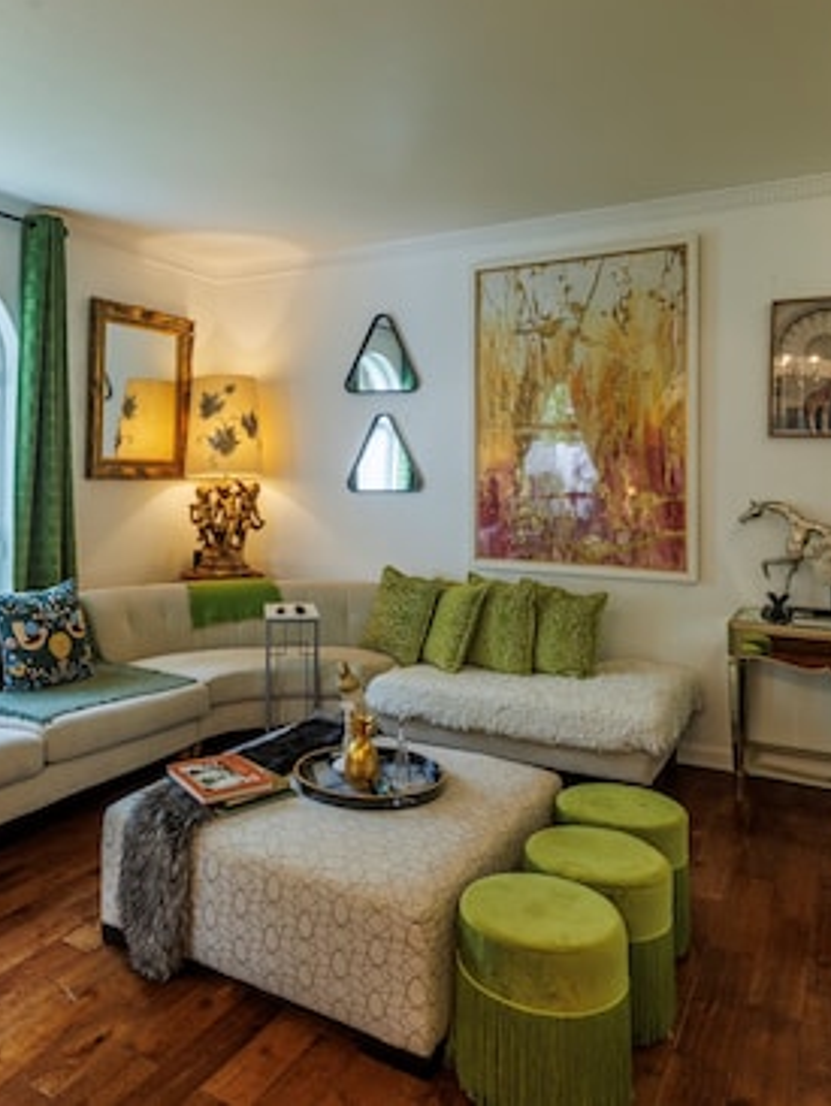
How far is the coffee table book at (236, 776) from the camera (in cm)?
261.1
